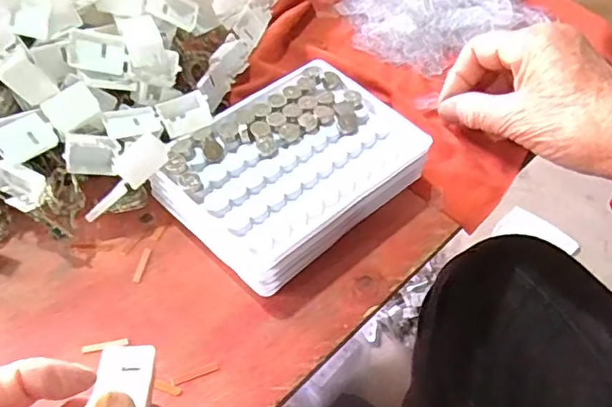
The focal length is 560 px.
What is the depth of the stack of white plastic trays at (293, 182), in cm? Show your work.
Endpoints: (199, 239), (377, 98)
Actual size ≈ 12.7 cm
Size in the image = sqrt((377 - 199)^2 + (239 - 98)^2) = 227 px
Depth = focal length * actual size / size in the image = 560 * 12.7 / 227 = 31.3 cm
